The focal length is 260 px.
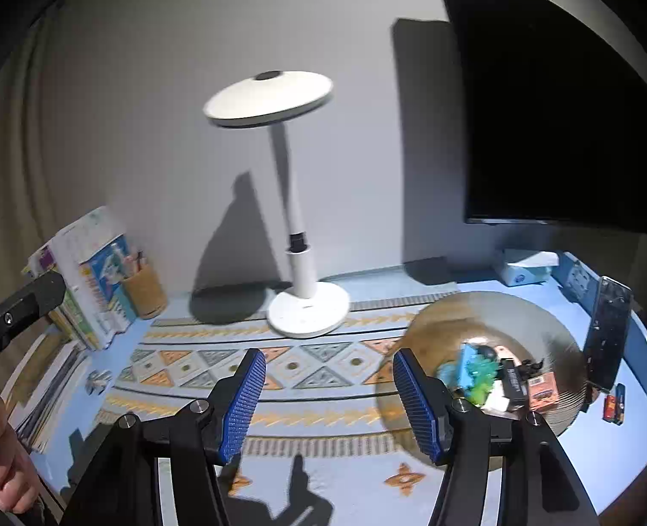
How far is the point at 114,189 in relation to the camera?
487 millimetres

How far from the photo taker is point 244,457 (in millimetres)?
252

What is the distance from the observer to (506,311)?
0.350m

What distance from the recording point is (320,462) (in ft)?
0.796

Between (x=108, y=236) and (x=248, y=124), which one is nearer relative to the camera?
(x=248, y=124)

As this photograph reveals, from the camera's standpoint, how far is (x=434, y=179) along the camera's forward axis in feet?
1.562

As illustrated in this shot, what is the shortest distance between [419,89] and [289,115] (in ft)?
1.038

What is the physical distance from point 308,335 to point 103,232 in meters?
0.584

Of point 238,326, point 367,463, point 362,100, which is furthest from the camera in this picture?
point 238,326

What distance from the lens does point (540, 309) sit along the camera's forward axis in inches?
11.94

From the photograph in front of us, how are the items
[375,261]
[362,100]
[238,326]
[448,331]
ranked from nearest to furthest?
1. [448,331]
2. [362,100]
3. [238,326]
4. [375,261]

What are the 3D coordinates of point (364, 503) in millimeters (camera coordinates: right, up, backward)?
(43, -251, -188)

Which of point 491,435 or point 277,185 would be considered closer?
point 491,435

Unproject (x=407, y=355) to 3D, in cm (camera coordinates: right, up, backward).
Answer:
(3.7, -4.0, -10.6)

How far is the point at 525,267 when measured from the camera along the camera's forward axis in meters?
0.456

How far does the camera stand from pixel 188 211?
52.1cm

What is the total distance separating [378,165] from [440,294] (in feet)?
0.928

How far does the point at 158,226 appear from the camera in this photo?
0.536m

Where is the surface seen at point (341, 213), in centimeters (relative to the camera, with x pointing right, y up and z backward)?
(3.5, 9.9, -52.0)

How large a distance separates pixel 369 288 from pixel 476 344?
0.255m

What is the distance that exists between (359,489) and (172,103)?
70.9cm

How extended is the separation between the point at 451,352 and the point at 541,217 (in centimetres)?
33.2

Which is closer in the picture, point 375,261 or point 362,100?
point 362,100
